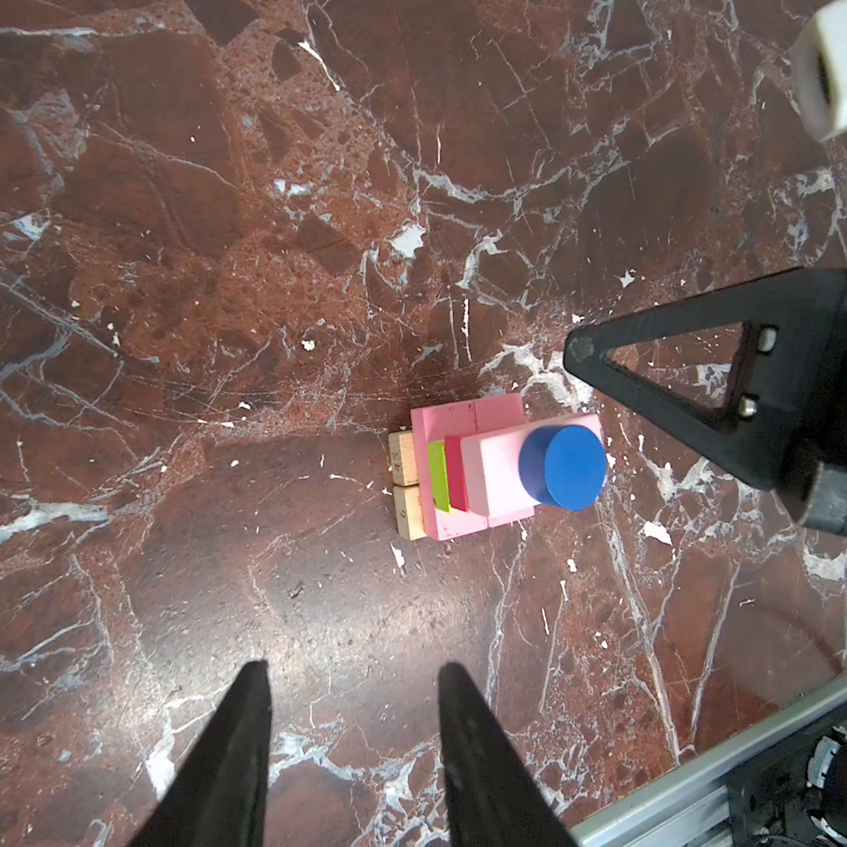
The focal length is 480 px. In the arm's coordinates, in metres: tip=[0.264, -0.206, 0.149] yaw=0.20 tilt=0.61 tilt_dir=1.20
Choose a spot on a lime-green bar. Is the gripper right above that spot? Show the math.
Lime-green bar: pixel (437, 476)
Spot straight below the gripper: (250, 549)
Gap right in the image ≈ 0.080 m
Gap up in the image ≈ 0.032 m
Image right, in the arm's axes = (cos(yaw), sin(yaw)) = (cos(0.20), sin(0.20)) = (0.980, 0.199)
Image up, in the arm's axes = (-sin(yaw), cos(yaw)) = (-0.199, 0.980)
Move = gap right · image right + gap up · image up = 0.080 · (0.980, 0.199) + 0.032 · (-0.199, 0.980) = (0.072, 0.047) m
Goal = tip + move = (0.264, -0.206) + (0.072, 0.047) = (0.336, -0.159) m
Distance to move = √(0.072² + 0.047²) = 0.086 m
Lined up (within 0.02 m)? 0.086 ≥ 0.02, so no
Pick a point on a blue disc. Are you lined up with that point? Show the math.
Blue disc: pixel (564, 468)
Spot straight below the gripper: (250, 549)
Gap right in the image ≈ 0.102 m
Gap up in the image ≈ 0.037 m
Image right, in the arm's axes = (cos(yaw), sin(yaw)) = (cos(0.20), sin(0.20)) = (0.980, 0.199)
Image up, in the arm's axes = (-sin(yaw), cos(yaw)) = (-0.199, 0.980)
Move = gap right · image right + gap up · image up = 0.102 · (0.980, 0.199) + 0.037 · (-0.199, 0.980) = (0.093, 0.057) m
Goal = tip + move = (0.264, -0.206) + (0.093, 0.057) = (0.357, -0.149) m
Distance to move = √(0.093² + 0.057²) = 0.109 m
Lined up (within 0.02 m)? 0.109 ≥ 0.02, so no
